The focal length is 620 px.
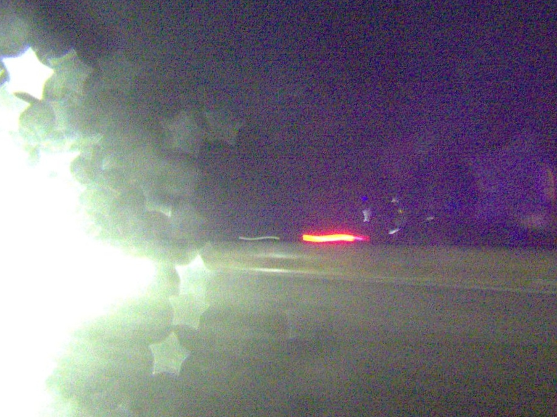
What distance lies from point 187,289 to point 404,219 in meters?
58.1

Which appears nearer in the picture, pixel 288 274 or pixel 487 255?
pixel 487 255

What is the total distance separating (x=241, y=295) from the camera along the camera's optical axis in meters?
11.7

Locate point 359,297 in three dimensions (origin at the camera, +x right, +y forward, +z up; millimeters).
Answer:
(1432, 11259, -1558)

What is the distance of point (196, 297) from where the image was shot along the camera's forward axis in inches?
446

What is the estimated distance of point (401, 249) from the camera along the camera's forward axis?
1497 centimetres

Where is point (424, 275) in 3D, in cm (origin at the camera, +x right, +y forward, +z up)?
(328, 1446, -148)

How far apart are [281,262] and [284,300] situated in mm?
6067

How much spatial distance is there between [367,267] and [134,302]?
257 inches

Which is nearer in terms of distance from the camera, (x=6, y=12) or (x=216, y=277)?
(x=6, y=12)

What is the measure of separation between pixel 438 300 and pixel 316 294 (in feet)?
7.51

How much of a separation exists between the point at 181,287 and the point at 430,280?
5617 millimetres

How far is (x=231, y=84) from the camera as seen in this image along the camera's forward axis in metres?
1.63

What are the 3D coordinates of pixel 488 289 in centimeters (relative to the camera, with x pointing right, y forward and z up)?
(434, 1337, -166)

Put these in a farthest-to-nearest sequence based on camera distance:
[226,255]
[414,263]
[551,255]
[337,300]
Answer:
[226,255] → [414,263] → [551,255] → [337,300]

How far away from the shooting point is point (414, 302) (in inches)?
419

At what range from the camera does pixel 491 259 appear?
1379 cm

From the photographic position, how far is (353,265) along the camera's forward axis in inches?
613

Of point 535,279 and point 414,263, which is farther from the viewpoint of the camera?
point 414,263

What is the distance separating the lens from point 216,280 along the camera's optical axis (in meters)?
15.0

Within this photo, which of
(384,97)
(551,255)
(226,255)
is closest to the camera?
(551,255)

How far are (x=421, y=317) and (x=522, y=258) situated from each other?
521 centimetres

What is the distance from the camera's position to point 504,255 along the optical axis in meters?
13.6
